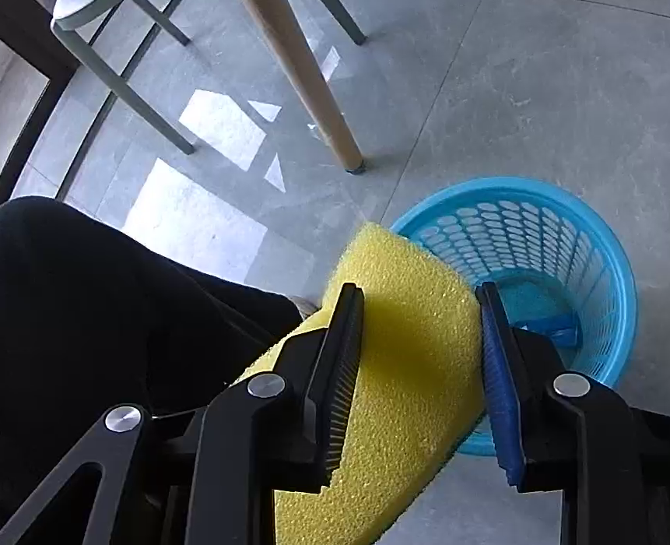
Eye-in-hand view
Does the yellow sponge at (397,390) appear deeper in the image than the blue bin at (607,265)? True or false? Answer: false
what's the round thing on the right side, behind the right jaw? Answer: It's a blue plastic basket with holes in its sides.
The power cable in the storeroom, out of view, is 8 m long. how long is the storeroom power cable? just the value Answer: 8 m
How far back from the lens is the surface at (13,113) (cm)? Answer: 170.7 cm
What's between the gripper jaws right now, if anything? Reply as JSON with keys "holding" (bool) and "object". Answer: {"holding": true, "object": "yellow sponge"}
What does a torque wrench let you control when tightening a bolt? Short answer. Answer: The tightening torque applied.
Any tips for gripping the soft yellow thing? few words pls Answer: Squeeze gently, it compresses easily.
